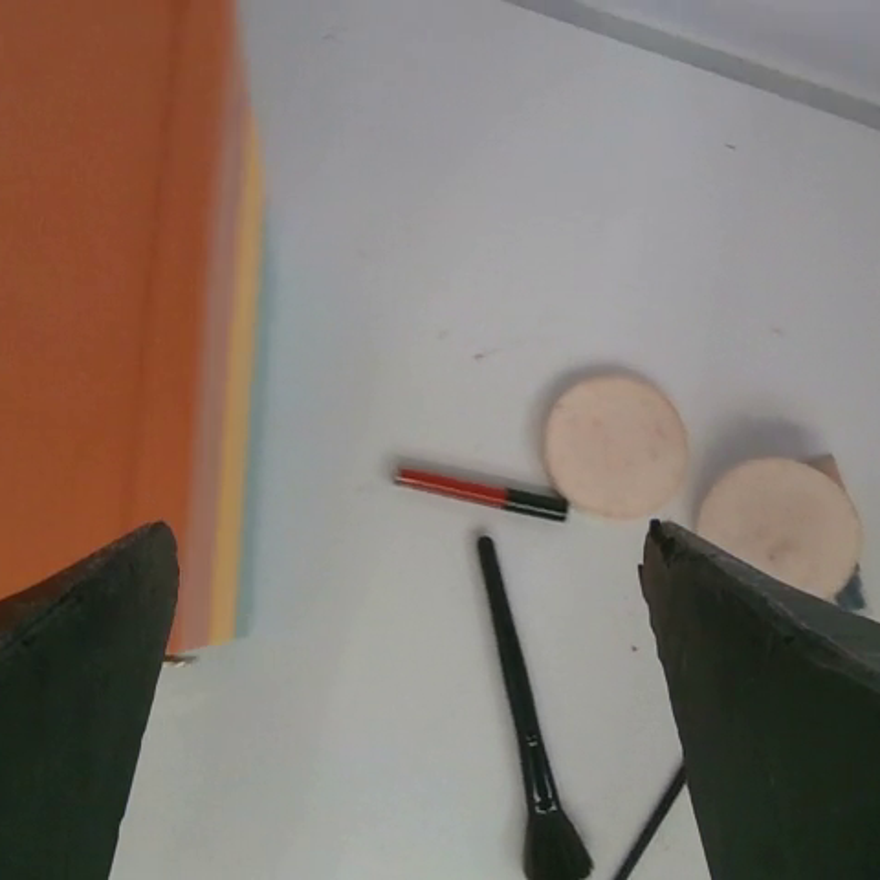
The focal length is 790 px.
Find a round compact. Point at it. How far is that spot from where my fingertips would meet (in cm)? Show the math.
Where the fingertips would meet: pixel (408, 537), depth: about 14.9 cm
Round compact: pixel (615, 439), depth: about 47.3 cm
Forward = object depth - fingertip depth = 47.3 - 14.9 = 32.4 cm
Right of the fingertips: about 12.1 cm
Down from the fingertips: about -2.0 cm
Distance = sqrt(forward^2 + right^2 + down^2) = sqrt(32.4^2 + 12.1^2 + (-2.0)^2) = 34.6 cm
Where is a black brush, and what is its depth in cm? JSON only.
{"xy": [560, 847], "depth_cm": 42.1}
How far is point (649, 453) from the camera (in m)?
0.473
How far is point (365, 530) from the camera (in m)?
0.458
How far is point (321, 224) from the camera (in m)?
0.497
